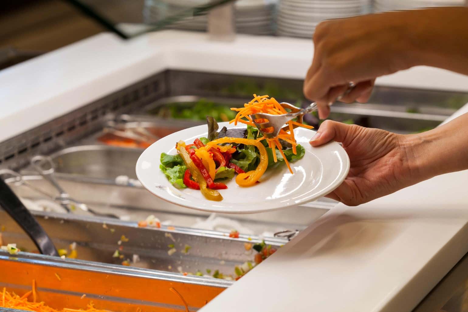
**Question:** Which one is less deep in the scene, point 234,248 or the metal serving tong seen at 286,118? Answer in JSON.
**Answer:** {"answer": "metal serving tong seen at 286,118"}

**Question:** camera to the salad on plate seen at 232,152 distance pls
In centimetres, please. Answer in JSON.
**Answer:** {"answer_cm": 102.7}

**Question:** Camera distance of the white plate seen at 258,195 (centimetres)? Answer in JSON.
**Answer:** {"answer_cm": 96.5}

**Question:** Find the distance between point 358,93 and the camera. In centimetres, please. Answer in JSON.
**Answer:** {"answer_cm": 106.7}

